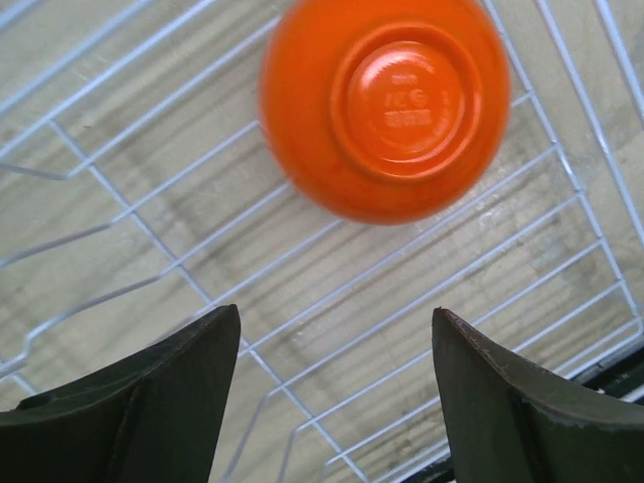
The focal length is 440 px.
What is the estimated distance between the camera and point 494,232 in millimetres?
247

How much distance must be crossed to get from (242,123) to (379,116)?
10.1 centimetres

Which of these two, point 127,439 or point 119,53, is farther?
point 119,53

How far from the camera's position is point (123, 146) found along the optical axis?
0.228m

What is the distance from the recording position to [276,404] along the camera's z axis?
27.9cm

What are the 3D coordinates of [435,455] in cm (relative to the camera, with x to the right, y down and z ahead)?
(7.9, 14.8, 29.4)

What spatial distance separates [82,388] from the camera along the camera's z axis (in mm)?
84

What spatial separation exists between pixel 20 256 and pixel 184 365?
0.194 meters

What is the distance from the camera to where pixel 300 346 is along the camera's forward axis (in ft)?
0.874

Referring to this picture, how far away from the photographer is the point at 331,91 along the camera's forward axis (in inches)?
5.74

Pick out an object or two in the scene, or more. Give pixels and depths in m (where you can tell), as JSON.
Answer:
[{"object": "rack wires", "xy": [568, 166]}, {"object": "bowl", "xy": [386, 106], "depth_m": 0.145}]

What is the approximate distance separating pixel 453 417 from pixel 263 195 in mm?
159

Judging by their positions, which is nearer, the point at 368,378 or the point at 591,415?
the point at 591,415

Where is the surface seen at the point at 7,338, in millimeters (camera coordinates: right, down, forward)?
(-178, 55, 259)

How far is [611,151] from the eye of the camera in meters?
0.234

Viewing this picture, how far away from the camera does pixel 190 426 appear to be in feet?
0.348

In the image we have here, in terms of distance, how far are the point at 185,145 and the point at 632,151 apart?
0.814 feet

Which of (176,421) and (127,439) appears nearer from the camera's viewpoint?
(127,439)
